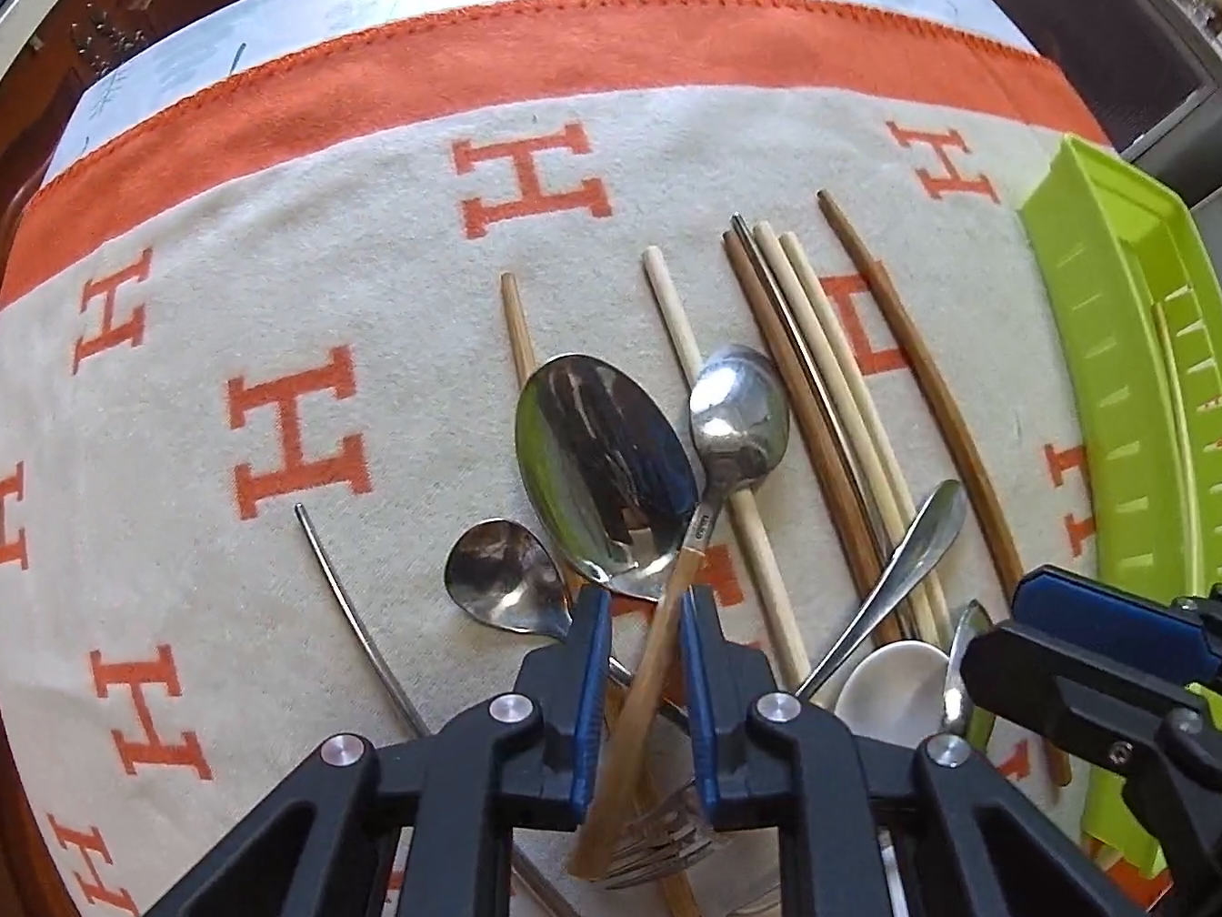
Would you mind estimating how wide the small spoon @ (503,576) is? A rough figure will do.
0.03 m

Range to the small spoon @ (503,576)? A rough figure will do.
0.13 m

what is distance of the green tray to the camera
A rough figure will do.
0.15 m

